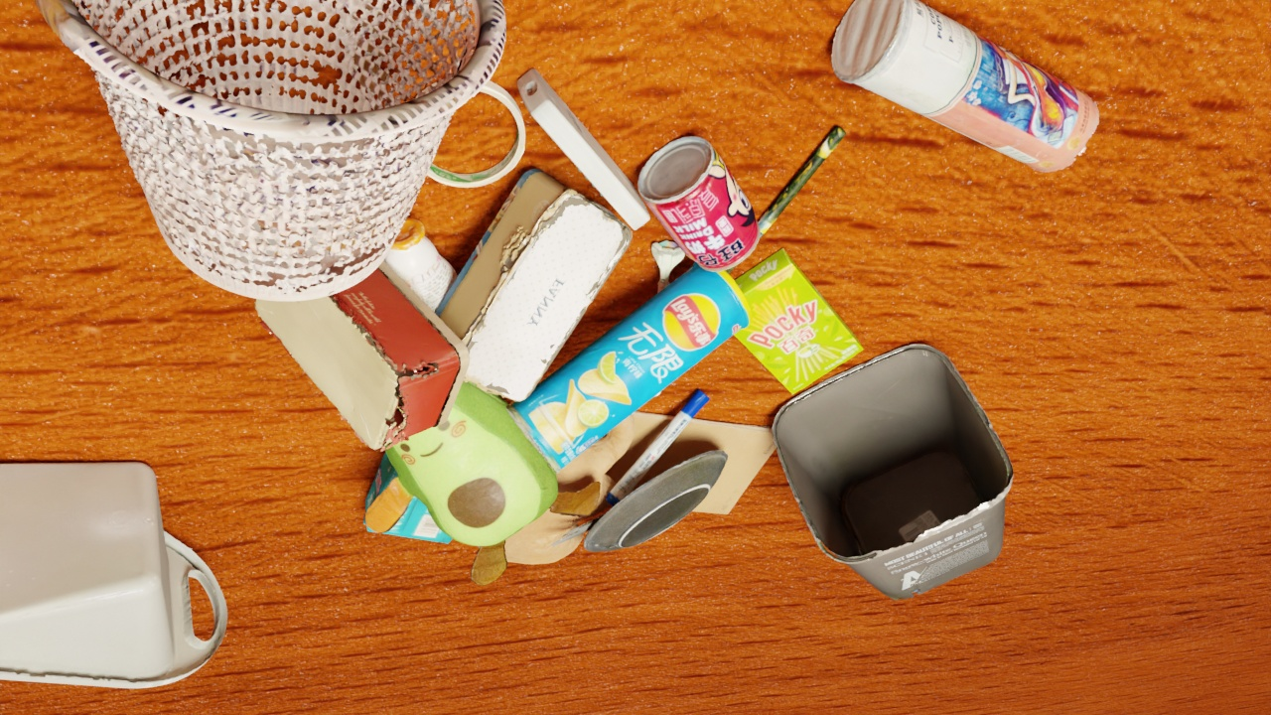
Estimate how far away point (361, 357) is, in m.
0.627
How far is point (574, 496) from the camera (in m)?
0.887
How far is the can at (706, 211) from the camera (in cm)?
71.9
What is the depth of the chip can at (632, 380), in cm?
76.0
